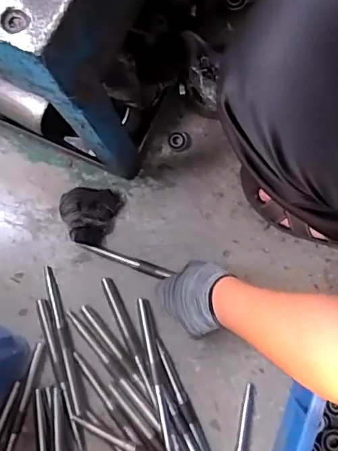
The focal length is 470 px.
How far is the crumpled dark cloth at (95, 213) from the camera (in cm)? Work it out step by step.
Edges: (58, 205), (124, 205)
True span ~ 10.3 cm
Span in pixels = 124 - 58 = 66 px
Depth = focal length * true span / span in pixels = 470 * 10.3 / 66 = 73.3 cm
